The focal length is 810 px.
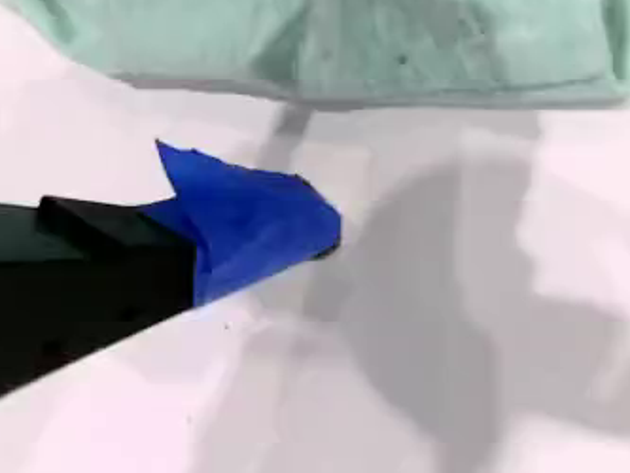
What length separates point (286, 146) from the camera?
0.123 metres

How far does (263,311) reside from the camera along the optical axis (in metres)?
0.130

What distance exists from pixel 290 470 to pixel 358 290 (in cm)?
3.6

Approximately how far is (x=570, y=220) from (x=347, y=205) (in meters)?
0.035

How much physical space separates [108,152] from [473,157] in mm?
81

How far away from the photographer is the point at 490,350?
0.325 feet

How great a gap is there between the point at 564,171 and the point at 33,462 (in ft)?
0.473

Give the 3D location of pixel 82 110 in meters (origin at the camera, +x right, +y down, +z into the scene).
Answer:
(-0.043, -0.026, 0.160)

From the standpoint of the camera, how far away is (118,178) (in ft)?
0.508

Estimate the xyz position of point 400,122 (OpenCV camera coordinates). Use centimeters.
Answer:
(1.1, -1.7, 10.7)

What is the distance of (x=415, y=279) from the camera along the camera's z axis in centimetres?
10.7

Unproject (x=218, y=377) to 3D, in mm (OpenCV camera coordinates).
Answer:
(-16, 26, 139)

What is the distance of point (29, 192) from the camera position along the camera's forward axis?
0.579 ft

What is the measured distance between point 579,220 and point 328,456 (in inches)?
2.26

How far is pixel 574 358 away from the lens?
9.1 cm

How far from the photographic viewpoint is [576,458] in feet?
0.301

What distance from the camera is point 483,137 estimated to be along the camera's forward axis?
0.098 m

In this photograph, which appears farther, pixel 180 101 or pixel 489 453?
pixel 180 101

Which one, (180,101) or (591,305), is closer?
(591,305)

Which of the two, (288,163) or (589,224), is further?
(288,163)

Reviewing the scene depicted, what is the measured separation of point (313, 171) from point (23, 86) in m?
0.082
